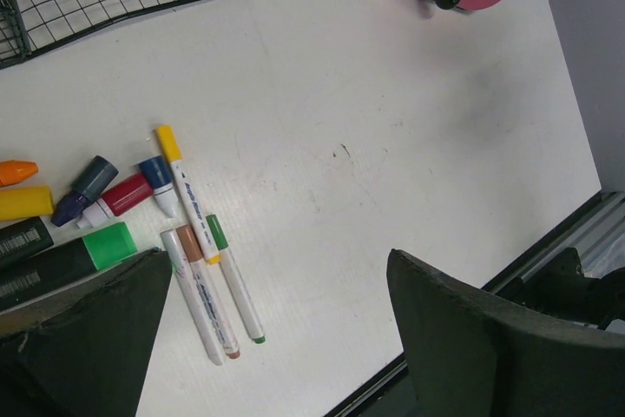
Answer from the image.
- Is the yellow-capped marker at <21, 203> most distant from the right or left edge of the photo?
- right
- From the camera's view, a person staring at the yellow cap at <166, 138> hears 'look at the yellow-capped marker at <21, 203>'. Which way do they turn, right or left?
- left
